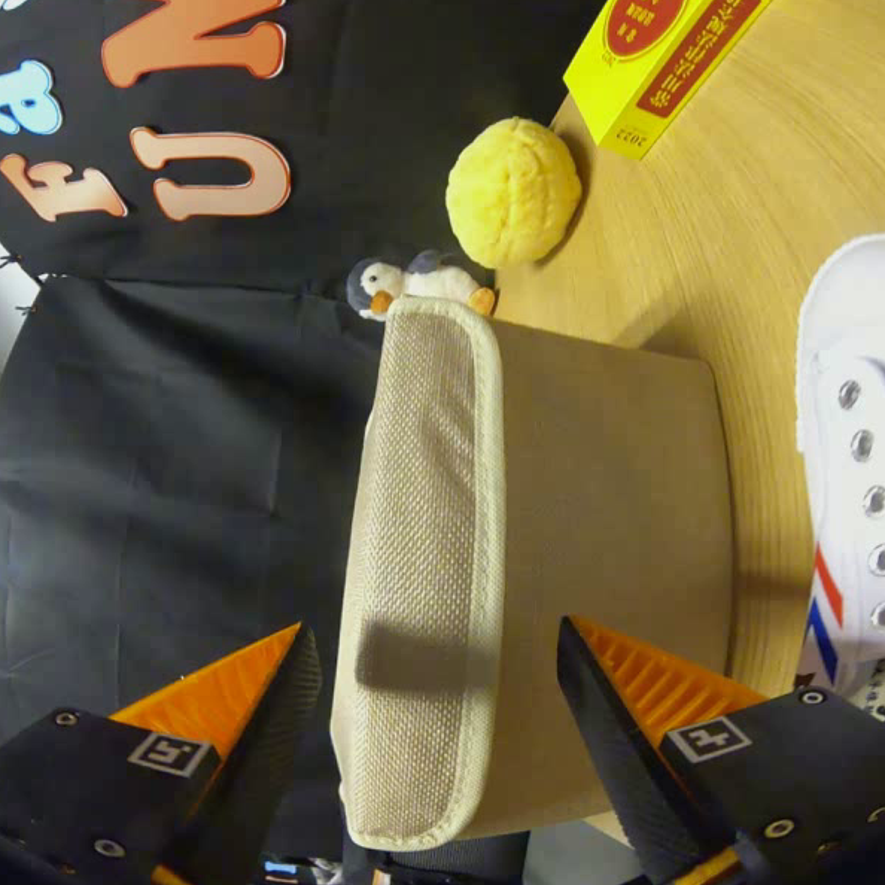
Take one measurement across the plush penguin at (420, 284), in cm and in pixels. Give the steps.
Physical size ≈ 18.3 cm
Endpoints: (346, 289), (477, 281)
Apparent size = √((477 - 346)² + (289 - 281)²) = 131 px
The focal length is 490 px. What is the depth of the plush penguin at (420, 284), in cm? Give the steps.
Distance = focal length × physical size / apparent size = 490 × 18.3 / 131 = 68.5 cm
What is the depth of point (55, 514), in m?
0.959
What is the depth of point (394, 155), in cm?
69.5
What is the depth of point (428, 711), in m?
0.127
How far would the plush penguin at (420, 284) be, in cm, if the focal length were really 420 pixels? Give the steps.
Distance = focal length × physical size / apparent size = 420 × 18.3 / 131 = 58.7 cm
